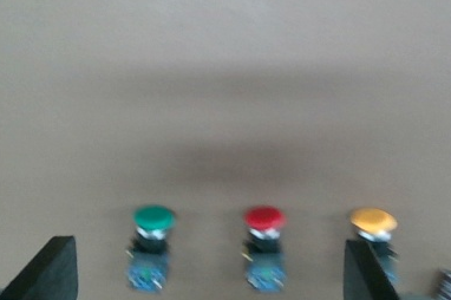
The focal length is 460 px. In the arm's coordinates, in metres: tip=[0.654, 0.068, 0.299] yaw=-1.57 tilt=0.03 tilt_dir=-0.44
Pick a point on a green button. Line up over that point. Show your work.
Green button: at (151, 239)
Going straight down, the gripper lands at: (227, 117)
Offset right in the picture ≈ -0.076 m
Offset up in the picture ≈ -0.116 m
Picture right, in the arm's axes = (cos(yaw), sin(yaw)) = (cos(-1.57), sin(-1.57)) = (0.001, -1.000)
Picture up, in the arm's axes = (-sin(yaw), cos(yaw)) = (1.000, 0.001)
Move = offset right × picture right + offset up × picture up = -0.076 × (0.001, -1.000) + (-0.116) × (1.000, 0.001) = (-0.116, 0.076) m
New position = tip + move = (0.654, 0.068) + (-0.116, 0.076) = (0.538, 0.144) m
Length of the move = √((-0.116)² + 0.076²) = 0.139 m
Lined up already (within 0.02 m)? 0.139 ≥ 0.02, so no
